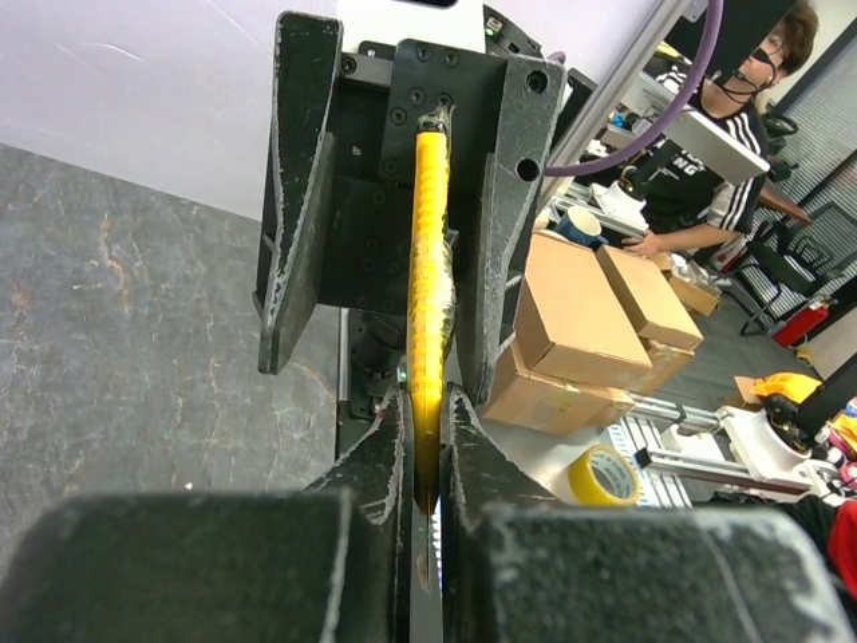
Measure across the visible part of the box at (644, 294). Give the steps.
Actual size: about 21.2 cm
Opposite edges: (614, 248), (678, 347)
Apparent size = sqrt((678 - 614)^2 + (347 - 248)^2) = 118 px
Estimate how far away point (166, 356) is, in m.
0.610
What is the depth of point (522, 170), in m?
0.177
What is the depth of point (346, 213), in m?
0.200
